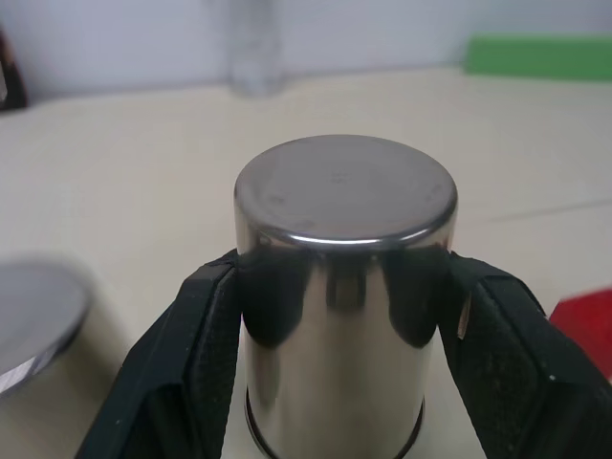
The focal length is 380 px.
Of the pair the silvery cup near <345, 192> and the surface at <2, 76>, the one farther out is the surface at <2, 76>.
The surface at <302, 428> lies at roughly 9.1 cm from the camera.
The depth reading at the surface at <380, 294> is 7.2 cm.
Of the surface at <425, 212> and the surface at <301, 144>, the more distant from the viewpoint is the surface at <301, 144>.
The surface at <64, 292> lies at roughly 9.1 cm from the camera.
